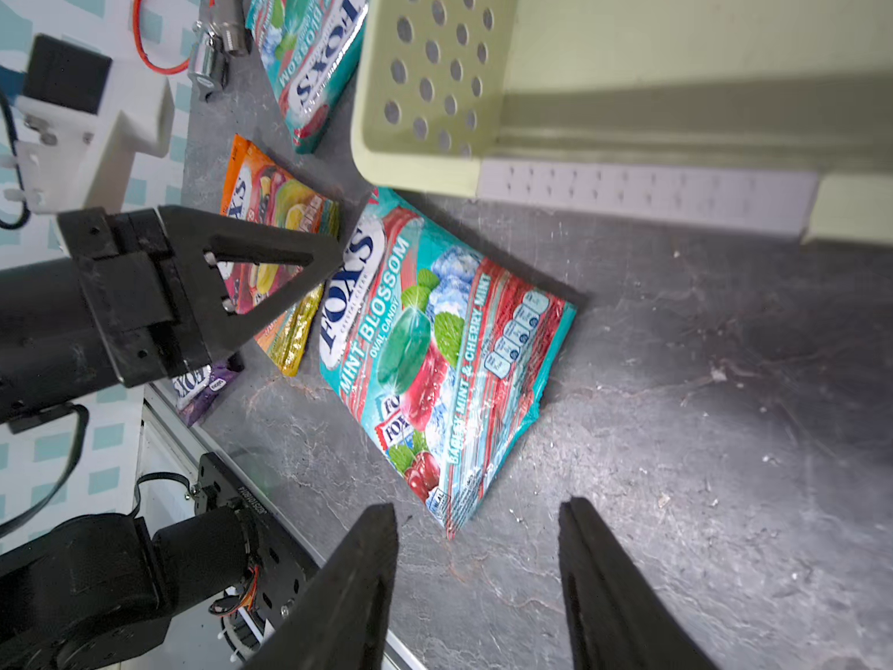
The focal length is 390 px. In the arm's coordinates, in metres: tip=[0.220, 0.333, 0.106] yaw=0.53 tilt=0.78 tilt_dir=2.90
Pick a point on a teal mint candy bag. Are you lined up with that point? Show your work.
Teal mint candy bag: pixel (441, 349)
Where the gripper would land, going straight down: (605, 441)
Error right in the image ≈ -0.076 m
Error up in the image ≈ 0.039 m
Image right, in the arm's axes = (cos(yaw), sin(yaw)) = (cos(0.53), sin(0.53)) = (0.863, 0.506)
Image up, in the arm's axes = (-sin(yaw), cos(yaw)) = (-0.506, 0.863)
Move = error right × image right + error up × image up = -0.076 × (0.863, 0.506) + 0.039 × (-0.506, 0.863) = (-0.085, -0.005) m
Goal = tip + move = (0.220, 0.333) + (-0.085, -0.005) = (0.135, 0.328) m
Distance to move = √((-0.085)² + (-0.005)²) = 0.085 m
Lined up (within 0.02 m)? 0.085 ≥ 0.02, so no
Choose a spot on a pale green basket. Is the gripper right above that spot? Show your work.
Pale green basket: pixel (428, 67)
Where the gripper would land, going straight down: (605, 441)
Error right in the image ≈ -0.056 m
Error up in the image ≈ 0.152 m
Image right, in the arm's axes = (cos(yaw), sin(yaw)) = (cos(0.53), sin(0.53)) = (0.863, 0.506)
Image up, in the arm's axes = (-sin(yaw), cos(yaw)) = (-0.506, 0.863)
Move = error right × image right + error up × image up = -0.056 × (0.863, 0.506) + 0.152 × (-0.506, 0.863) = (-0.125, 0.103) m
Goal = tip + move = (0.220, 0.333) + (-0.125, 0.103) = (0.095, 0.436) m
Distance to move = √((-0.125)² + 0.103²) = 0.162 m
Lined up (within 0.02 m)? 0.162 ≥ 0.02, so no
